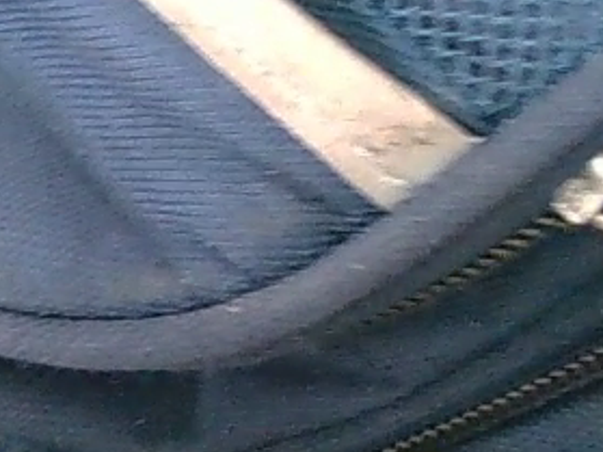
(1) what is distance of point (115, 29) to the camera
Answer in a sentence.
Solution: It's 3.1 inches away.
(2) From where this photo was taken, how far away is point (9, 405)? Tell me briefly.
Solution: About 3.5 inches from the camera.
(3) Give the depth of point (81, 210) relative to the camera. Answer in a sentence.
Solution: The depth is 3.3 inches.
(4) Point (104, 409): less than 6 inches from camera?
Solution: Yep.
